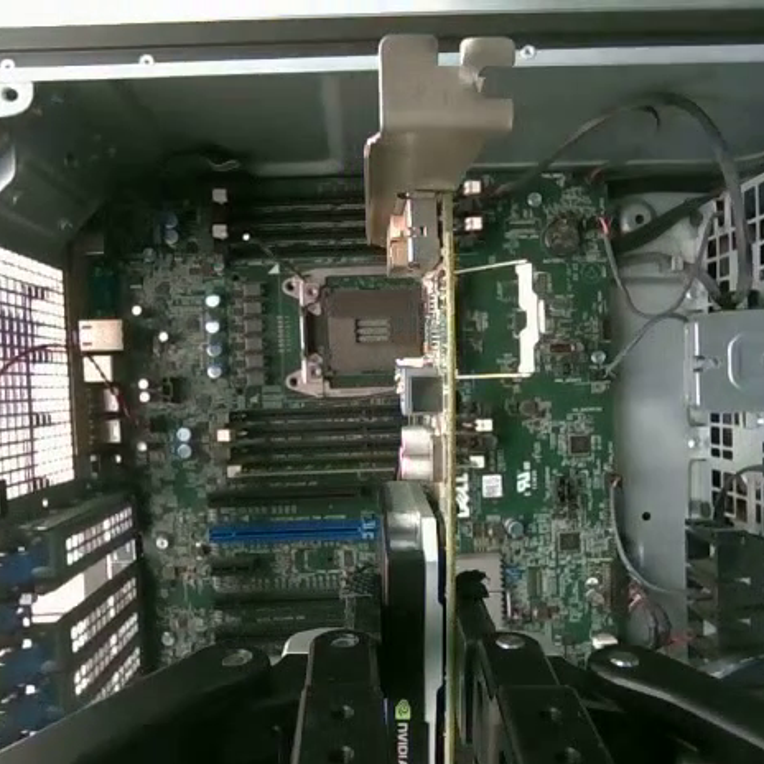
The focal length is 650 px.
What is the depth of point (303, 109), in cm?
29.7
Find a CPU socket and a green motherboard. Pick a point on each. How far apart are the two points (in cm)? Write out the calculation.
CPU socket: at (359, 316), depth ≈ 38.3 cm
Green motherboard: at (269, 325), depth ≈ 38.3 cm
Gap across the image ≈ 5.4 cm
Depth gap = 38.3 − 38.3 = 0.0 cm
Straight-line distance = √(gap across the image² + depth gap²) = √(5.4² + 0.0²) = 5.4 cm
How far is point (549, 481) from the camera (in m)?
0.390
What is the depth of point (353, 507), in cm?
38.6
